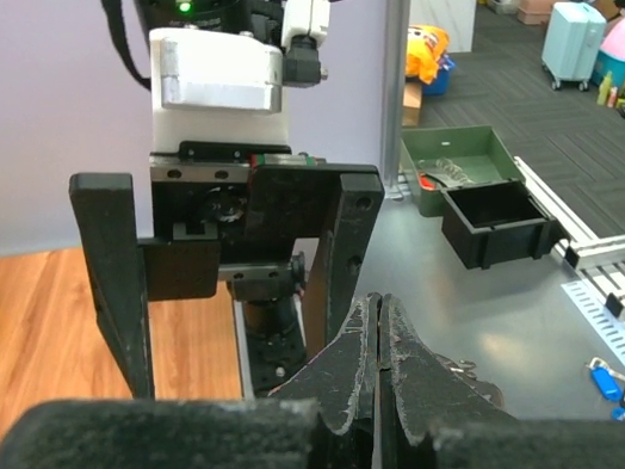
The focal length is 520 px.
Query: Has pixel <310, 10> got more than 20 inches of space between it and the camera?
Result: Nope.
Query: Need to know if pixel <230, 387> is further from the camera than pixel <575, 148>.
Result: Nope.
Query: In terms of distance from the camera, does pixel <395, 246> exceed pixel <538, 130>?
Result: Nope.
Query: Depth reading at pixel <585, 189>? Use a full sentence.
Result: The distance between the camera and pixel <585, 189> comes out to 92.0 inches.
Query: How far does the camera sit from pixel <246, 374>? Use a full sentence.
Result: Measured from the camera, pixel <246, 374> is 25.0 inches away.
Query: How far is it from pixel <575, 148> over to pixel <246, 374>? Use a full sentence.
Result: The Euclidean distance from pixel <575, 148> to pixel <246, 374> measures 102.6 inches.
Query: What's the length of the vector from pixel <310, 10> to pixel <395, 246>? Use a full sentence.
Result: A string stretched from pixel <310, 10> to pixel <395, 246> would measure 24.9 inches.
